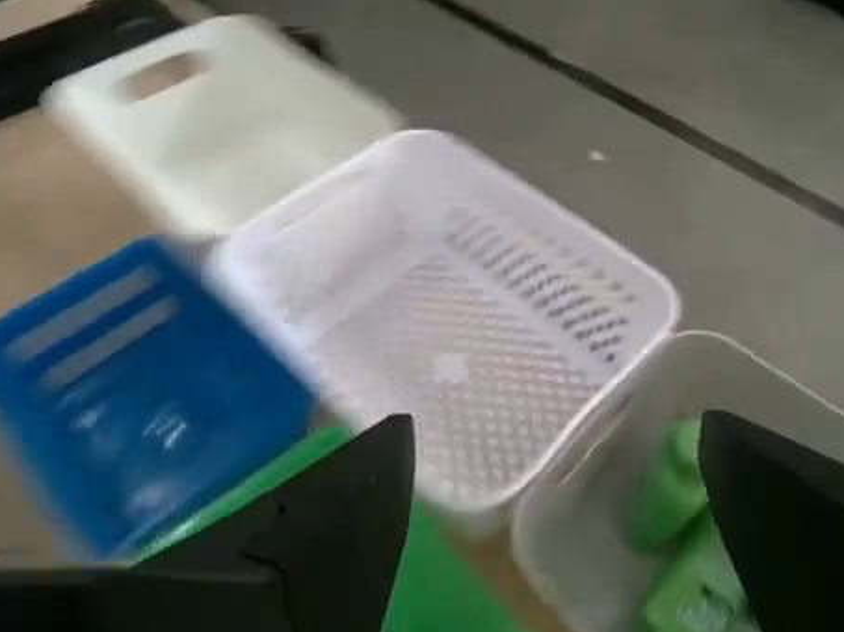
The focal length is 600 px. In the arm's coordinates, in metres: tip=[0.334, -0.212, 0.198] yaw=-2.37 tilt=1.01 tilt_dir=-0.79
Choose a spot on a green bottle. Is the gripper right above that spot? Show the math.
Green bottle: at (673, 497)
Spot straight below the gripper: (546, 611)
Gap right in the picture ≈ 0.050 m
Gap up in the picture ≈ 0.038 m
Picture right, in the arm's axes = (cos(yaw), sin(yaw)) = (cos(-2.37), sin(-2.37)) = (-0.717, -0.697)
Picture up, in the arm's axes = (-sin(yaw), cos(yaw)) = (0.697, -0.717)
Move = gap right * picture right + gap up * picture up = 0.050 * (-0.717, -0.697) + 0.038 * (0.697, -0.717) = (-0.009, -0.062) m
New position = tip + move = (0.334, -0.212) + (-0.009, -0.062) = (0.325, -0.274) m
Length of the move = sqrt((-0.009)^2 + (-0.062)^2) = 0.063 m
Lined up (within 0.02 m)? 0.063 >= 0.02, so no
